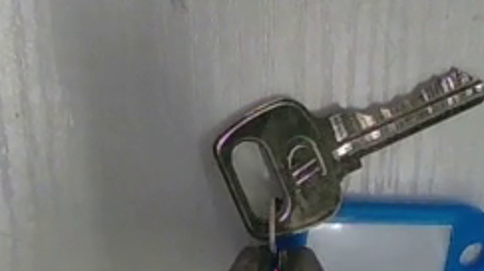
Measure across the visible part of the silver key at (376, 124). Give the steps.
True size ~ 5.1 cm
Endpoints: (231, 190), (476, 79)
Apparent size = sqrt((476 - 231)**2 + (190 - 79)**2) = 269 px
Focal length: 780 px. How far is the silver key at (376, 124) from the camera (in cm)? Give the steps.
Depth = focal length * true size / apparent size = 780 * 5.1 / 269 = 14.8 cm
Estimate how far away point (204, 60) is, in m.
0.137
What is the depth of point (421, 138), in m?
0.149
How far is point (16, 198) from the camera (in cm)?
13.8
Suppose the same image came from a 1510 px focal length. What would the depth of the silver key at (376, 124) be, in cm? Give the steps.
Depth = focal length * true size / apparent size = 1510 * 5.1 / 269 = 28.6 cm
